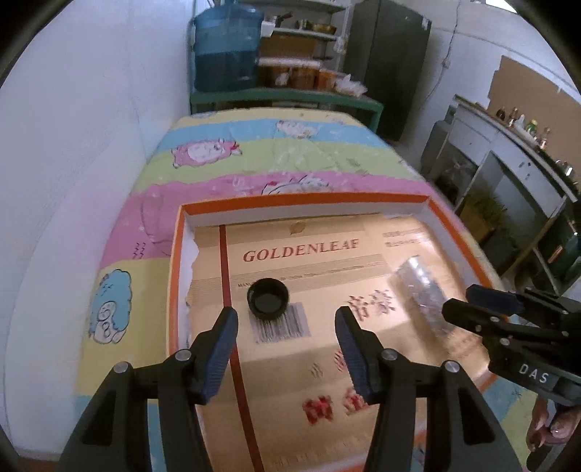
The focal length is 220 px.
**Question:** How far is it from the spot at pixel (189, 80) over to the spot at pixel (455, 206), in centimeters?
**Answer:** approx 152.8 centimeters

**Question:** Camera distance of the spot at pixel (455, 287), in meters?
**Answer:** About 0.195 meters.

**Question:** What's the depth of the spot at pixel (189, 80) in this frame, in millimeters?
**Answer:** Maybe 577 millimeters.

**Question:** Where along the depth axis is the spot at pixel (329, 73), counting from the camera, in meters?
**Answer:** Roughly 0.718 meters.

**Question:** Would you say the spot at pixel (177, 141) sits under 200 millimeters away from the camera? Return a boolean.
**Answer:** false

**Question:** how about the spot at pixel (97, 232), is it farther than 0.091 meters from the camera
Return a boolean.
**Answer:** true

